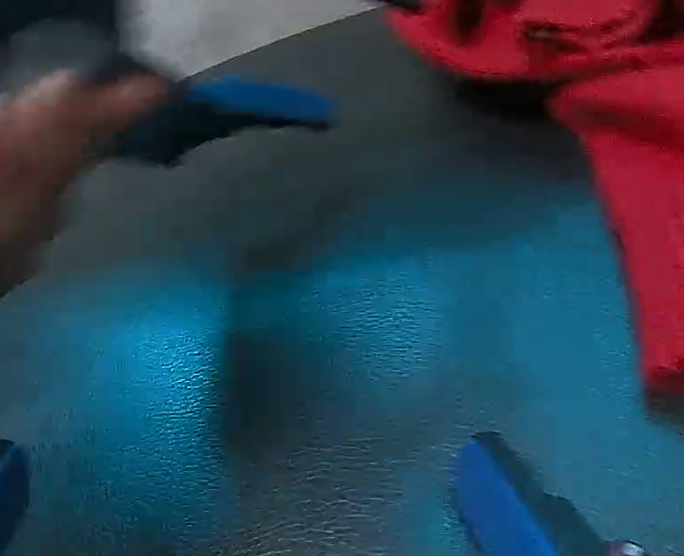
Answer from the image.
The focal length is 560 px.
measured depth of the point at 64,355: 9.4 inches
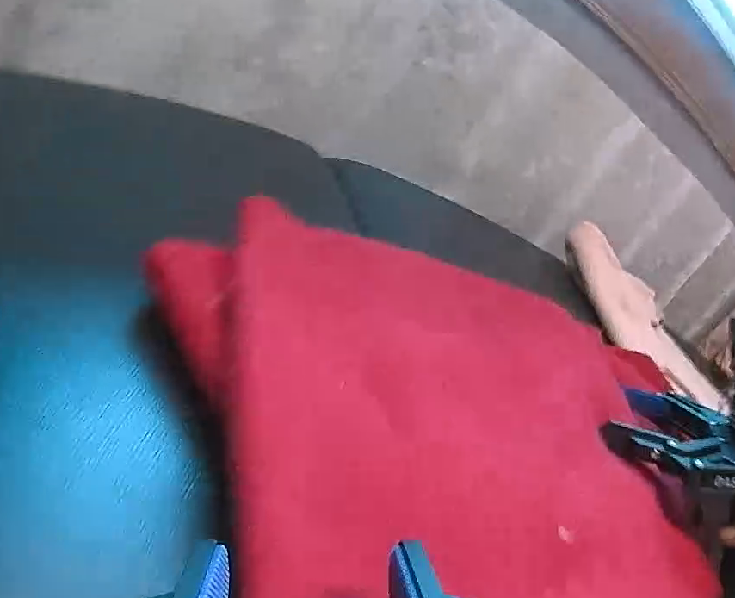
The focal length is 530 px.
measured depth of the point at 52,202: 11.0 inches
